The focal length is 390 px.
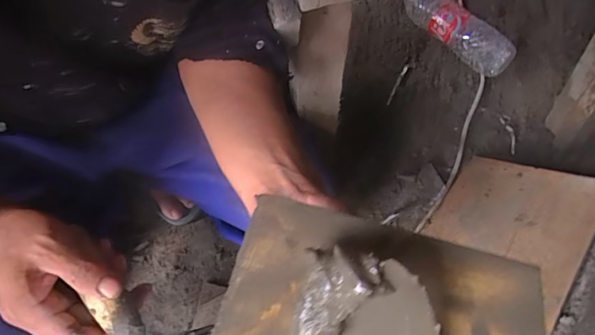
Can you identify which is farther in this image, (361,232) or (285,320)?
(361,232)

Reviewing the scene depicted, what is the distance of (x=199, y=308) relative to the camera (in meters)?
0.675

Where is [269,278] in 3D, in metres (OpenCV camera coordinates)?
(-0.012, 0.049, 0.174)

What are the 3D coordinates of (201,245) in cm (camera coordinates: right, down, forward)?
(-17.6, 14.4, 73.7)

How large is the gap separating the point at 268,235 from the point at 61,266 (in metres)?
0.218

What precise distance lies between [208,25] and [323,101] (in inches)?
7.54

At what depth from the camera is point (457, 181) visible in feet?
2.560

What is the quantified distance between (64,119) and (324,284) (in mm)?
325

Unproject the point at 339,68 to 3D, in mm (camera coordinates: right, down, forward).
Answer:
(51, -118, 468)

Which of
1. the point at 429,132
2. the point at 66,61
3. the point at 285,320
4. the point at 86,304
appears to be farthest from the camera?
the point at 429,132

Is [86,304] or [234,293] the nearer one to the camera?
[234,293]

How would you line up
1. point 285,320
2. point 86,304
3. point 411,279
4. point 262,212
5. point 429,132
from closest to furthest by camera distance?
point 411,279 < point 285,320 < point 262,212 < point 86,304 < point 429,132

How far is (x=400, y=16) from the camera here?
3.275ft

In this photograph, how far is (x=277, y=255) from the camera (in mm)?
180

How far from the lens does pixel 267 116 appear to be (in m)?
0.324

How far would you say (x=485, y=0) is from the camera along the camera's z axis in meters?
1.056

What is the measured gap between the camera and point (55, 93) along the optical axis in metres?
0.322

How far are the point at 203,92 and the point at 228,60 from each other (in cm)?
3.4

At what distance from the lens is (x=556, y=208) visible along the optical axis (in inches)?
24.57

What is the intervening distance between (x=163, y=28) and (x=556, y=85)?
3.084 feet

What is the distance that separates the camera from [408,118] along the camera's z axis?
0.862 m

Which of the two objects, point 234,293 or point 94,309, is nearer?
point 234,293

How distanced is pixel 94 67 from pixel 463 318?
31.5 centimetres
